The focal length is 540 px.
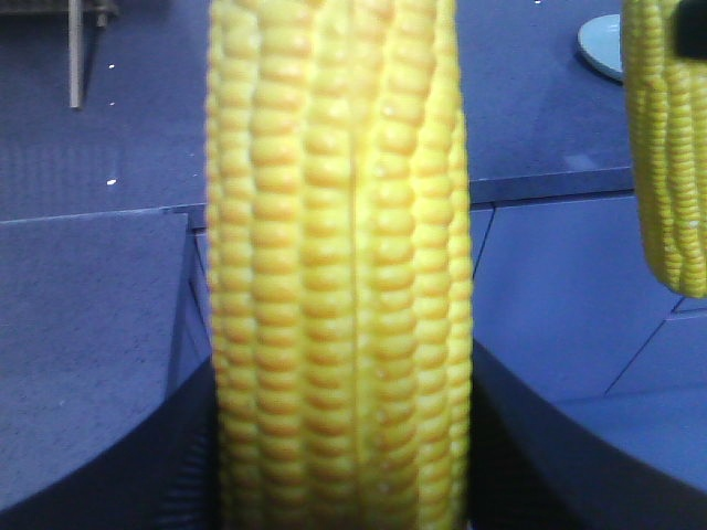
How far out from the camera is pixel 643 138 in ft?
0.79

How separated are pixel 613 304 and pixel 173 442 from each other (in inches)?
44.69

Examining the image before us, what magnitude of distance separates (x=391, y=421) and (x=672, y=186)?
214 millimetres

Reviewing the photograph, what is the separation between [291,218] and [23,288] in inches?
22.70

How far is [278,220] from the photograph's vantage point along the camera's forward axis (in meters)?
0.09

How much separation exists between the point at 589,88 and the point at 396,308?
0.85 metres

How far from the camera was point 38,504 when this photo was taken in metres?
0.07

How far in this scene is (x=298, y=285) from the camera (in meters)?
0.09

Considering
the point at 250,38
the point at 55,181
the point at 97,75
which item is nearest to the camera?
the point at 250,38

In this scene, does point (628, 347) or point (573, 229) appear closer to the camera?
point (573, 229)

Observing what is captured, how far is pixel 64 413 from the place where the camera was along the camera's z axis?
469 mm

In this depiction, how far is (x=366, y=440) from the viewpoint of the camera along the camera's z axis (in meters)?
0.09

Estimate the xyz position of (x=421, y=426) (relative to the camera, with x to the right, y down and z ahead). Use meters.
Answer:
(0.012, 0.028, 0.082)

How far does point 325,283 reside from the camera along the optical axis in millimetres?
85

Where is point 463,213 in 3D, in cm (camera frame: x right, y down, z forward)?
(2.1, -0.5, 9.4)

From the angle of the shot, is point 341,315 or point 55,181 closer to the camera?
point 341,315

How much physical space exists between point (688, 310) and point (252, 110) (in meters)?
1.31

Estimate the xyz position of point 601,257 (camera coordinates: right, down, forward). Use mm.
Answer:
(437, 28, 914)

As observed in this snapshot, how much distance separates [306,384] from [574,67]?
89.3 cm

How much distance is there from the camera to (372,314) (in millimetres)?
85

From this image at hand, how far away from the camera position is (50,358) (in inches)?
20.13

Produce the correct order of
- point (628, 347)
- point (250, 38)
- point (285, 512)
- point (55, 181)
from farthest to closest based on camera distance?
point (628, 347) → point (55, 181) → point (250, 38) → point (285, 512)

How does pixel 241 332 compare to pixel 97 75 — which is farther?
pixel 97 75
